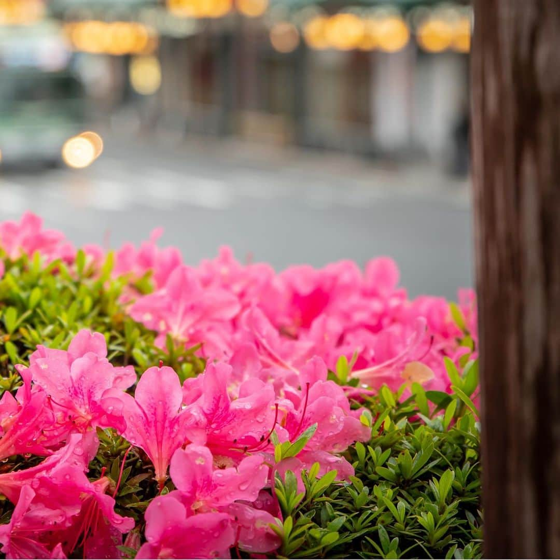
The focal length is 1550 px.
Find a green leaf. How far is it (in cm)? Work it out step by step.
Pixel: (470, 378)
Endpoints: (467, 396), (474, 360)
Apparent size = sqrt((474 - 467)**2 + (396 - 360)**2) = 37 px
Actual size ~ 2.0 cm
Depth = focal length * actual size / apparent size = 1550 * 2.0 / 37 = 83.8 cm
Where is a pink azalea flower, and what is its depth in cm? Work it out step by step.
Pixel: (156, 417)
Endpoints: (140, 378), (165, 480)
Apparent size = sqrt((165 - 140)**2 + (480 - 378)**2) = 105 px
Actual size ~ 5.4 cm
Depth = focal length * actual size / apparent size = 1550 * 5.4 / 105 = 79.7 cm
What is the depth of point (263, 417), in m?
0.804
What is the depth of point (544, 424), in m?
0.758
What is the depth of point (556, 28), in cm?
75.6
